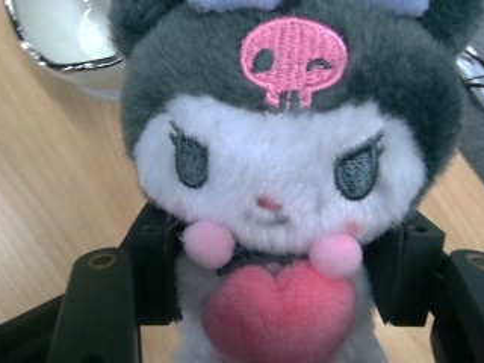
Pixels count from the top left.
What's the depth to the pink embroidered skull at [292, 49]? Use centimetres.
6.2

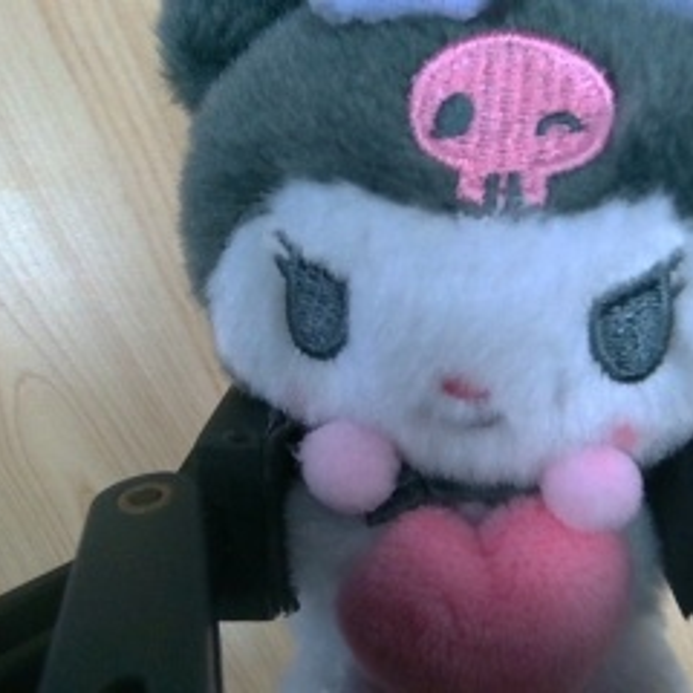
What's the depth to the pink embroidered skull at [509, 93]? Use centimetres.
6.1

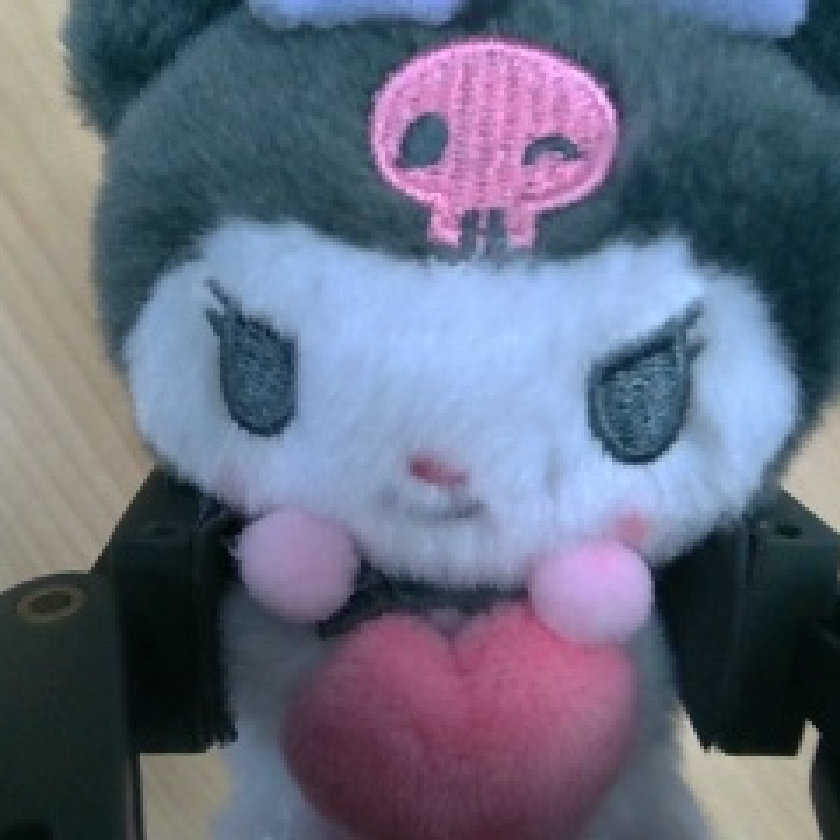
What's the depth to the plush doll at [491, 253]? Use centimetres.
6.4

